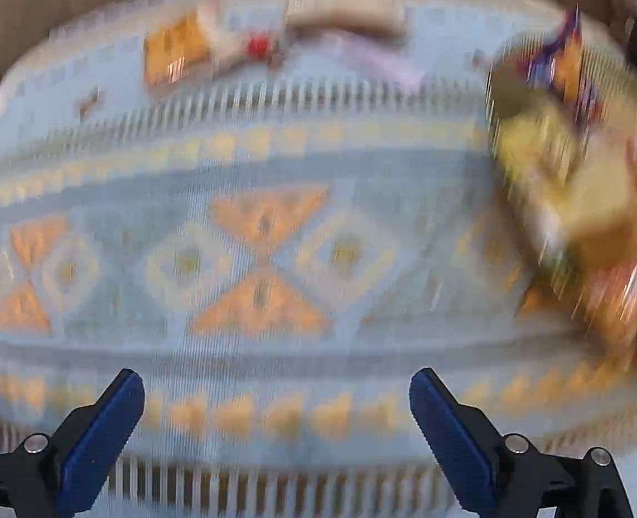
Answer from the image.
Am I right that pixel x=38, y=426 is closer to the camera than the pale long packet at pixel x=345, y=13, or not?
Yes.
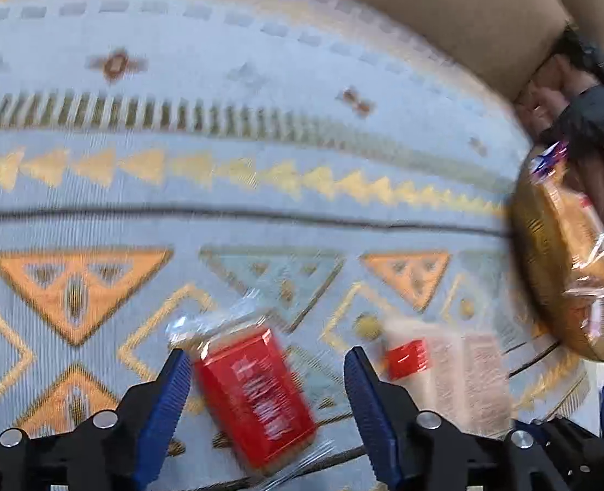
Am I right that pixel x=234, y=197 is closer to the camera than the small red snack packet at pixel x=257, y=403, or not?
No.
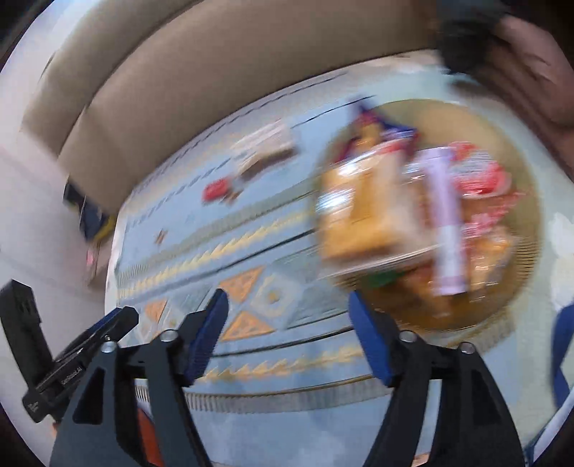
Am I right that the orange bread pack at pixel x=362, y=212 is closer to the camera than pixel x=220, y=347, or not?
Yes.
